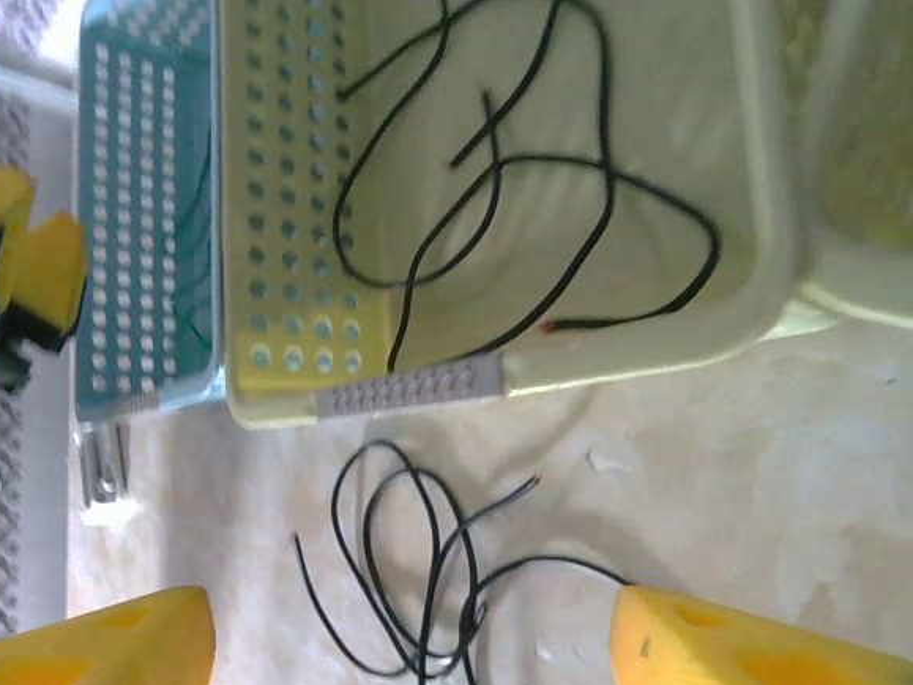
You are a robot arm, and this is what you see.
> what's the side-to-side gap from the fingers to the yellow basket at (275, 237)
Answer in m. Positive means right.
-0.06
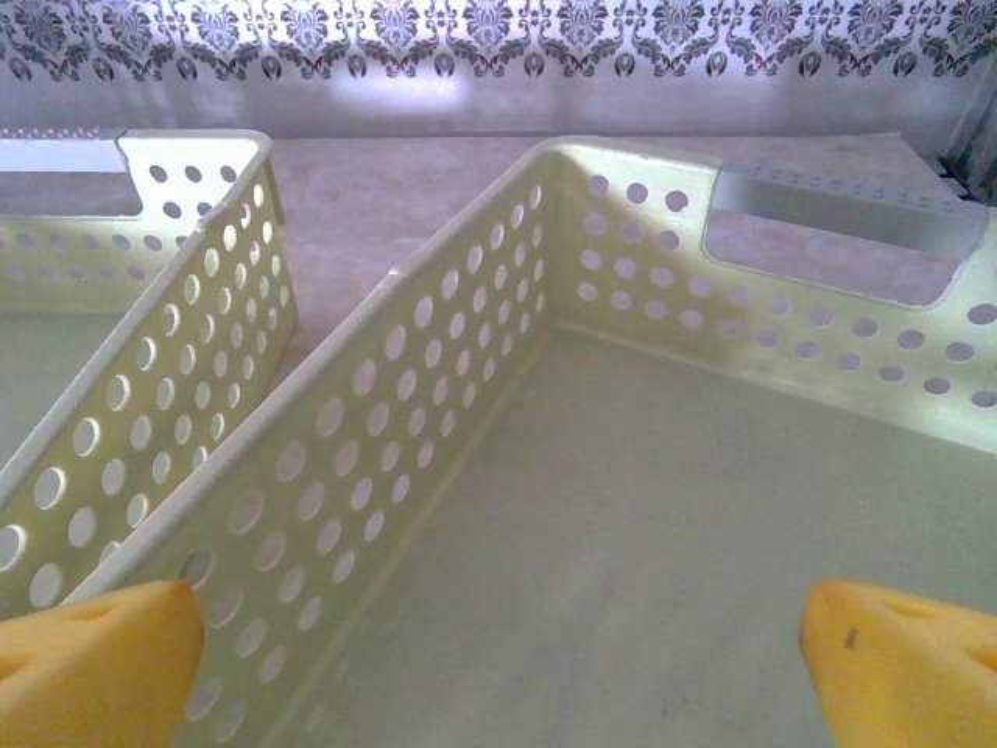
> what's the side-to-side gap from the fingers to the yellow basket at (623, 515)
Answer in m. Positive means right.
0.04
